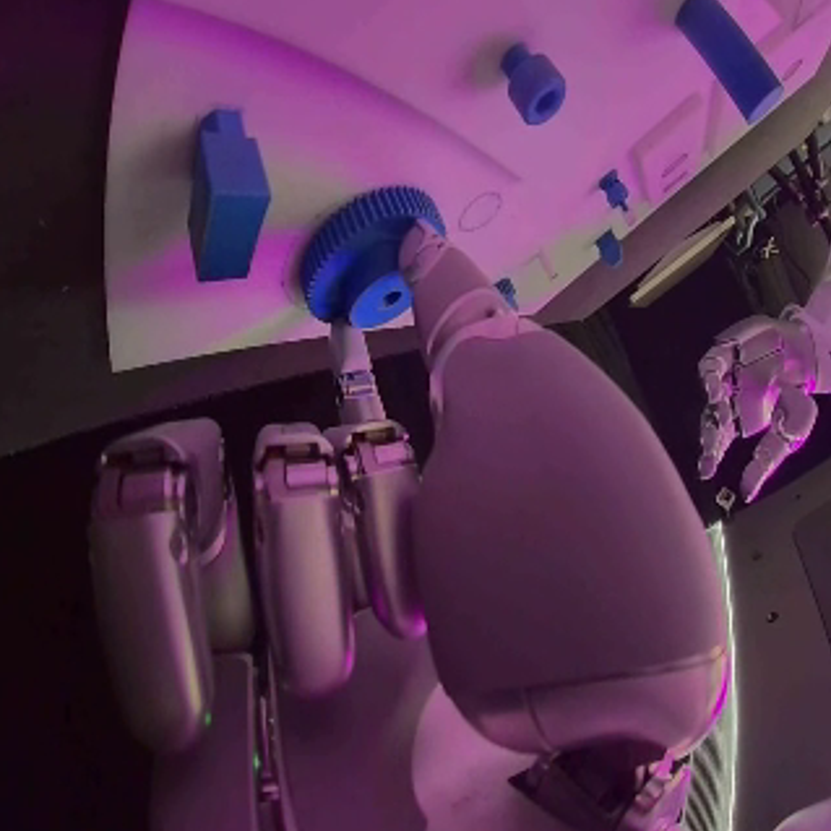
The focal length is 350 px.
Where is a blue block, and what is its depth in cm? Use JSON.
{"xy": [225, 194], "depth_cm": 5.6}
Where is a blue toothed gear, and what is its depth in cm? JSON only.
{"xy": [371, 253], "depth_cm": 11.9}
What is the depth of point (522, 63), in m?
0.07
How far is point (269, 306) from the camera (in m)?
0.13
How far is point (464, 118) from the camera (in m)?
0.09
